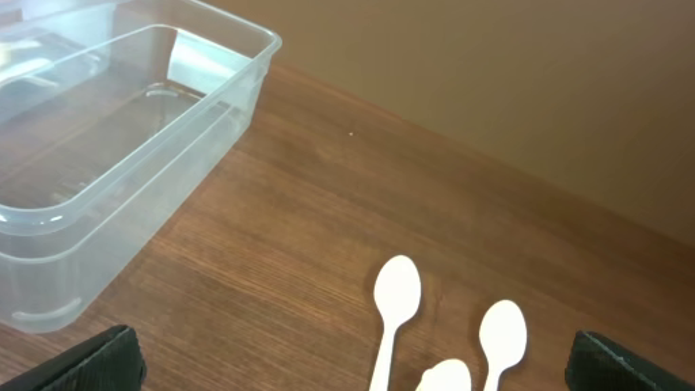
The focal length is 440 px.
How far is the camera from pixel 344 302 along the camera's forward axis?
327 millimetres

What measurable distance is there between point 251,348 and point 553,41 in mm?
491

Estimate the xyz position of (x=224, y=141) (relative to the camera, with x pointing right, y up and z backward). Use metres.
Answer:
(-0.108, 0.047, -0.390)

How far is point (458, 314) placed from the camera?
14.07 inches

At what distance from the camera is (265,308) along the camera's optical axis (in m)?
0.298

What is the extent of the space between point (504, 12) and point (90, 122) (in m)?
0.464

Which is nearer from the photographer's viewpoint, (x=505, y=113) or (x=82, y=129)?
(x=82, y=129)

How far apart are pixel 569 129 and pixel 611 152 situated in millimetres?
67

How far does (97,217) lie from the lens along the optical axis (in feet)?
0.703

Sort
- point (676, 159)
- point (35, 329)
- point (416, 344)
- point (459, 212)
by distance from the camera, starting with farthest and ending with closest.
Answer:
1. point (676, 159)
2. point (459, 212)
3. point (416, 344)
4. point (35, 329)

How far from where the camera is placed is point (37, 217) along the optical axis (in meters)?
0.178

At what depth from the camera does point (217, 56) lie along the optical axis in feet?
1.449

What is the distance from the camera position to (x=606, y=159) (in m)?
0.591

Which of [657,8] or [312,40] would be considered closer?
[657,8]

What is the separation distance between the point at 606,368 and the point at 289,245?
28.8cm

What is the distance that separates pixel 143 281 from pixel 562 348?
0.332 meters

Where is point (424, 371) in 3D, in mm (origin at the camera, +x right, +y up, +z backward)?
(53, -121, -303)

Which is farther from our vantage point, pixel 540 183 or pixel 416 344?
pixel 540 183

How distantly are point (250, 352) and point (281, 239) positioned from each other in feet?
0.340

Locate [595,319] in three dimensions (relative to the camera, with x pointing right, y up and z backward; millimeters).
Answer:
(236, -118, -415)

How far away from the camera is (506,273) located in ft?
1.386

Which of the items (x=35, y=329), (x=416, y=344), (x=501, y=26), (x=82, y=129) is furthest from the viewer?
(x=501, y=26)

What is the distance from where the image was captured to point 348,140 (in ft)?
1.703
